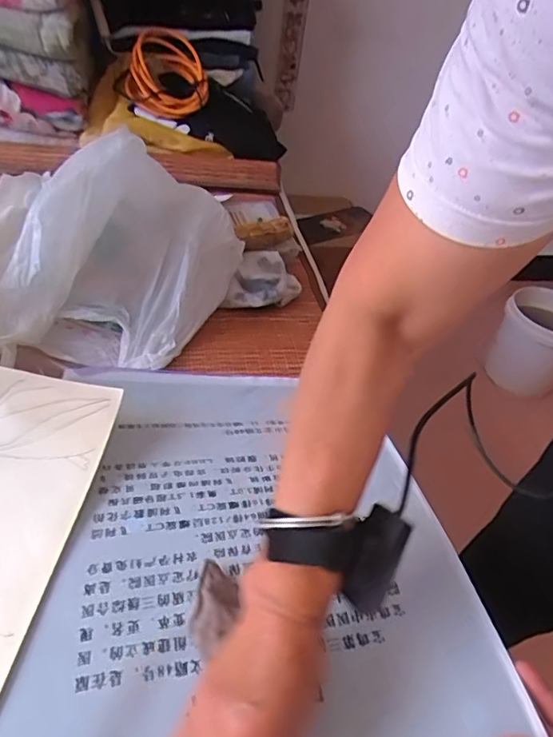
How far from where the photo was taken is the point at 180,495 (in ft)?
1.59

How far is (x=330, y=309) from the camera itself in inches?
13.44

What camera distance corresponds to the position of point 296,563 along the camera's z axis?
0.32 m

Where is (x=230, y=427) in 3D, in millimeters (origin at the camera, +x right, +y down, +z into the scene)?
(-52, 66, 581)

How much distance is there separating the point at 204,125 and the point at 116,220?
53.4cm

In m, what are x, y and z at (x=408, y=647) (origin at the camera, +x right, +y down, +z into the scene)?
(0.099, 0.209, 0.387)

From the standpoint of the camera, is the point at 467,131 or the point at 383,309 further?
the point at 383,309

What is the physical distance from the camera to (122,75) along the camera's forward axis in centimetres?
104.8

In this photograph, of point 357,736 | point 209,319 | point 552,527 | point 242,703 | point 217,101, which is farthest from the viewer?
point 217,101

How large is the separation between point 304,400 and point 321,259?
1.24 meters

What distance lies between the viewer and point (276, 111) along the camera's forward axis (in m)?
1.29

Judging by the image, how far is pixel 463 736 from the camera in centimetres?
34.0

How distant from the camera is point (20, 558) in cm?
42.3

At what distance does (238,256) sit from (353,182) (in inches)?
45.90

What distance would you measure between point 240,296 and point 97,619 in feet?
1.55

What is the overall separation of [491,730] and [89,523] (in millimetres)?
340

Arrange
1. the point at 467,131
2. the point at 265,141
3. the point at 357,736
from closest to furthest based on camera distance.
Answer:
the point at 467,131 → the point at 357,736 → the point at 265,141

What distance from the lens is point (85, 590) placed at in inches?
15.94

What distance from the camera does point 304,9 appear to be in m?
1.32

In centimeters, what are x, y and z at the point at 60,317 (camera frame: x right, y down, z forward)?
(-26.9, -6.3, 64.2)

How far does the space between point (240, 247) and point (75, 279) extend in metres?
0.24

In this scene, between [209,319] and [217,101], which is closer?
[209,319]

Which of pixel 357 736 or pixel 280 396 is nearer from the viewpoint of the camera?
pixel 357 736
